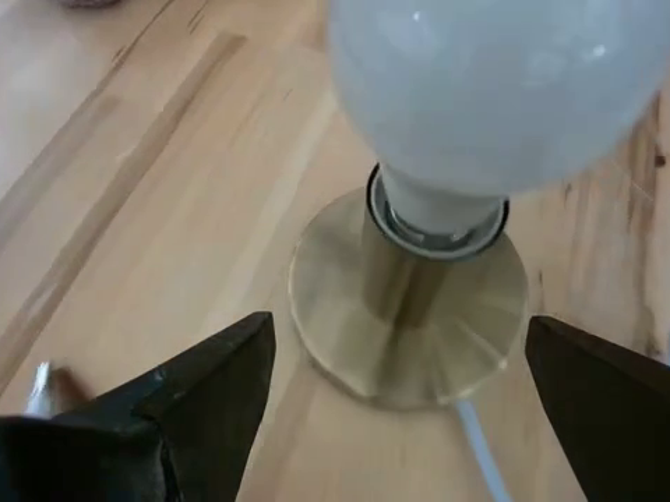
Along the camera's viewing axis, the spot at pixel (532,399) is 17.6cm out.
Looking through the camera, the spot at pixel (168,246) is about 20.7cm away.
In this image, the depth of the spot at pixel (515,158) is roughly 7.3cm.
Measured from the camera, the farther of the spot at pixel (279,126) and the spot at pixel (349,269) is the spot at pixel (279,126).
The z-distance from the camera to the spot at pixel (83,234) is 21.0cm.
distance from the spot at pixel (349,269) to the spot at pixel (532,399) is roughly 9.1cm
